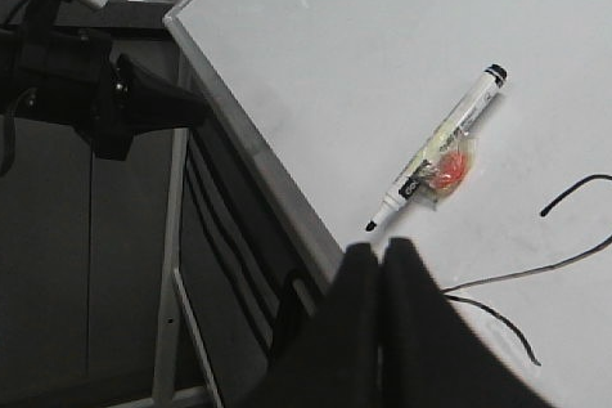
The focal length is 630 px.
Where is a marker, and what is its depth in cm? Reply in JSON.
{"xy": [487, 85], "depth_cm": 41.8}
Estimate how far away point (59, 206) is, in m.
1.017
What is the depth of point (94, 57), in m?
0.423
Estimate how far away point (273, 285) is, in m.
0.618
